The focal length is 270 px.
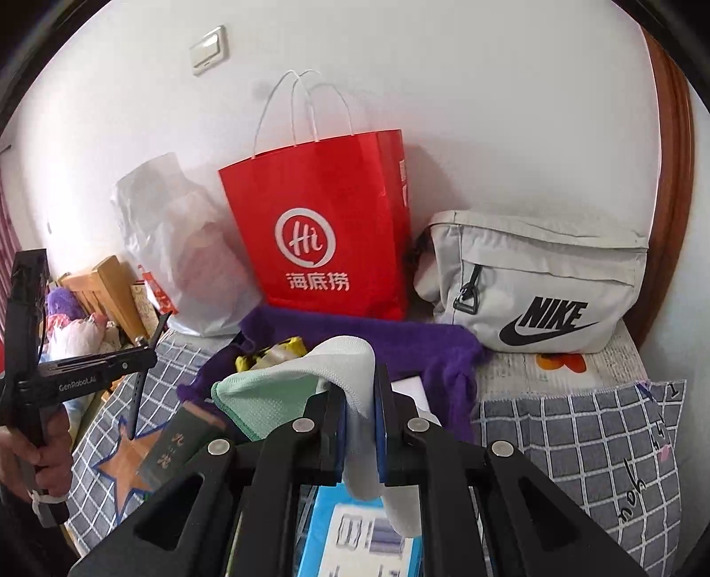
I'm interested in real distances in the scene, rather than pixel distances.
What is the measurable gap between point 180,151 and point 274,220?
0.35 metres

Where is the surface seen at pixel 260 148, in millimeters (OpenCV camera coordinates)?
(-170, -262, 391)

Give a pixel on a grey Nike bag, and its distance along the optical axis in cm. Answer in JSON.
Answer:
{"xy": [542, 284], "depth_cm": 27.0}

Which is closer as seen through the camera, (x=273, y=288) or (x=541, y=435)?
(x=541, y=435)

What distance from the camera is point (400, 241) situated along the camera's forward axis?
0.34m

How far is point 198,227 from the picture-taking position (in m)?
0.37

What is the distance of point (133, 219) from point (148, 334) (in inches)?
28.30

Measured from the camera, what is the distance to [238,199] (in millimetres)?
331

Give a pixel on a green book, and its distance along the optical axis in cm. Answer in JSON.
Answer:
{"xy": [178, 448], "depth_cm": 21.2}

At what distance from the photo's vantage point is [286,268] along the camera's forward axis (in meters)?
0.38

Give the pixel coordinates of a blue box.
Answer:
(355,542)

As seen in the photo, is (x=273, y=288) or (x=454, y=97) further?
(x=273, y=288)

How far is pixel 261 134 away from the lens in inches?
14.79

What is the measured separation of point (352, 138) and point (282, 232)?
153 mm

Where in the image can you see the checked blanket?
(577, 444)

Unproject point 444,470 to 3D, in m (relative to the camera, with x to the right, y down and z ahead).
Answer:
(0.021, 0.041, 0.056)

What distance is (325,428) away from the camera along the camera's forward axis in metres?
0.07

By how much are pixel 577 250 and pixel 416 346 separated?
246 mm

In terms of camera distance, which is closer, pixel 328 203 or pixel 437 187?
pixel 328 203

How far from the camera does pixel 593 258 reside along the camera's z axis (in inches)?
9.56

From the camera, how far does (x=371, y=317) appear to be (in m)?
0.39

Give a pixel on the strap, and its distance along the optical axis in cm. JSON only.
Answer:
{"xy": [139, 400], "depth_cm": 17.8}
